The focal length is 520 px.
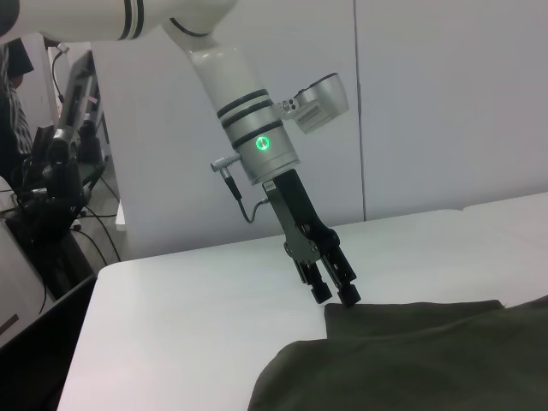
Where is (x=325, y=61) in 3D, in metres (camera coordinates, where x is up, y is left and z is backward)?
(0.228, -0.073, -0.814)

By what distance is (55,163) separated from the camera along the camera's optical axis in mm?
1459

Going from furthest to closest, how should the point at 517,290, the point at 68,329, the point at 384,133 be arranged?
the point at 384,133 → the point at 68,329 → the point at 517,290

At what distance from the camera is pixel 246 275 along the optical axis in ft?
2.354

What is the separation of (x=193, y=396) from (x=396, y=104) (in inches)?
22.96

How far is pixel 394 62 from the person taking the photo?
83.6cm

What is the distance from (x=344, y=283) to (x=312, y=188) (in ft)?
1.183

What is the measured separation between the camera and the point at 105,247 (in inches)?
77.51

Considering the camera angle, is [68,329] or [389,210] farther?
[389,210]

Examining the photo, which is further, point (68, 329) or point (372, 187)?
point (372, 187)

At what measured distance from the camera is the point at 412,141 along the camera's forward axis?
0.885 metres

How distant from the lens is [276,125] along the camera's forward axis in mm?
519

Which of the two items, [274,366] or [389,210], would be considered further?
[389,210]

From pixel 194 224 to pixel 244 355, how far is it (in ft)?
1.233

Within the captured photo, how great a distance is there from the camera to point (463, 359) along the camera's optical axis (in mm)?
464

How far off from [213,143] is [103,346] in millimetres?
371

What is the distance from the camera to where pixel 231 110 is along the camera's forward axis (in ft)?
1.671

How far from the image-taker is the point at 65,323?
0.695m

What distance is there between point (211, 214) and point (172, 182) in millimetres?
83

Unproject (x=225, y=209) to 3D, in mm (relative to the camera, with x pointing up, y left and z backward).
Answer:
(-4, 89, -864)

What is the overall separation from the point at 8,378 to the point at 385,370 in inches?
17.53

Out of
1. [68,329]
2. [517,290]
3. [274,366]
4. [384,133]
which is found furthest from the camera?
[384,133]

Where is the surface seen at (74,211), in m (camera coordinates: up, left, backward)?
(-0.015, 0.624, -1.598)
